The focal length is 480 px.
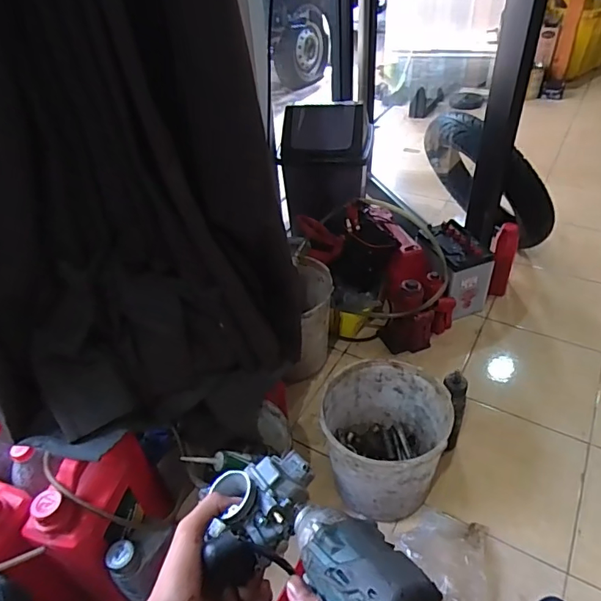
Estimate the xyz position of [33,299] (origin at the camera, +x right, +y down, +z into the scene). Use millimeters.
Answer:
(-385, -1, 686)

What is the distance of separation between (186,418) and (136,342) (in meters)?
0.171

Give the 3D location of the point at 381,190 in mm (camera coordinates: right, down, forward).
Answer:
(293, -399, 1722)

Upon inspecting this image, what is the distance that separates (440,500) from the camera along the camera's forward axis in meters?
0.955

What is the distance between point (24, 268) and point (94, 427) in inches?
10.06

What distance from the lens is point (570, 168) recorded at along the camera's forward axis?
1.892 meters

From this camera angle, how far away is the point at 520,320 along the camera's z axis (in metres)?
1.307

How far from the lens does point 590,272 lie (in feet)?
4.667

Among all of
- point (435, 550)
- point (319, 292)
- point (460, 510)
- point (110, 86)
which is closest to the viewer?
point (110, 86)

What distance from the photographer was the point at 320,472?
104.3 centimetres

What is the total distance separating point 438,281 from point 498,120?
1.324 ft

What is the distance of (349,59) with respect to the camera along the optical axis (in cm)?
160.4

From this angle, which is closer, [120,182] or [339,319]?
[120,182]

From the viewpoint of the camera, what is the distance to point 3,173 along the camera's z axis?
2.007ft

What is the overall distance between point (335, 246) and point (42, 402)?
787 millimetres

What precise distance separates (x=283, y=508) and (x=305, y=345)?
0.661 metres

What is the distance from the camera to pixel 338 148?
1260 millimetres

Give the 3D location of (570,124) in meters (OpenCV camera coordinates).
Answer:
(1.230, -0.801, 2.169)

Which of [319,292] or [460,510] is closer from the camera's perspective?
[460,510]

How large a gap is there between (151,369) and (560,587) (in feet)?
2.658

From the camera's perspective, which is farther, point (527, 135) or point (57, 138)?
point (527, 135)

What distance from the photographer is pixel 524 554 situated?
86.9 centimetres

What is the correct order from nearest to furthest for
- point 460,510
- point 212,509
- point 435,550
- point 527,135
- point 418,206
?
1. point 212,509
2. point 435,550
3. point 460,510
4. point 418,206
5. point 527,135
